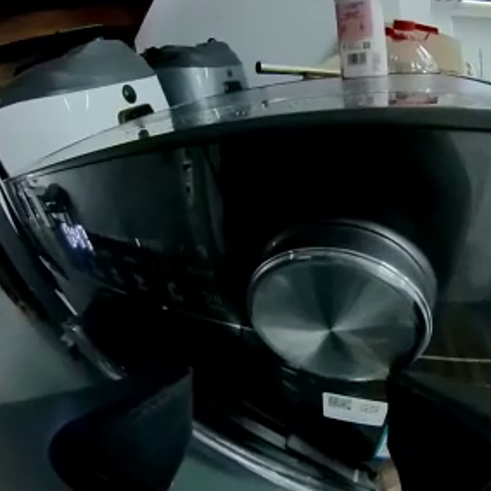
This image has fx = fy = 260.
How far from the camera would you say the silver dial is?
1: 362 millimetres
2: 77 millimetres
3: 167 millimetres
2: 77 millimetres
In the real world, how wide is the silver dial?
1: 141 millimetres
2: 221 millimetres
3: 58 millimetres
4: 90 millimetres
3: 58 millimetres
